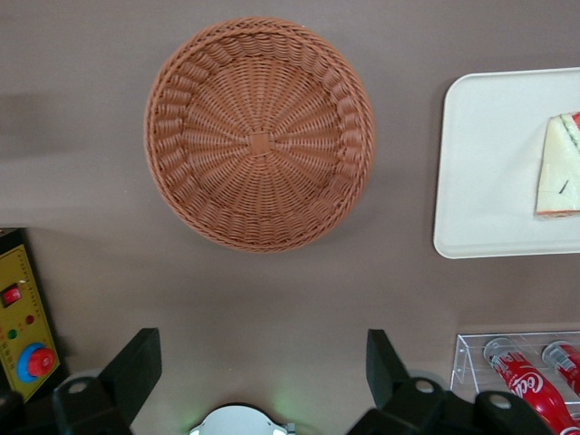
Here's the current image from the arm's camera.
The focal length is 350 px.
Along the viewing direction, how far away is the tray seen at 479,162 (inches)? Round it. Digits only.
20
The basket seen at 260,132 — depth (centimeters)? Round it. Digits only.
48
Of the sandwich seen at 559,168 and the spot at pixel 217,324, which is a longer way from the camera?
spot at pixel 217,324
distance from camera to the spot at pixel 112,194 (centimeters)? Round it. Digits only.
53
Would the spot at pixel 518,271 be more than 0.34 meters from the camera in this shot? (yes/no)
yes
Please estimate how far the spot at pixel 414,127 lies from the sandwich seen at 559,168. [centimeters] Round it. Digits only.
22
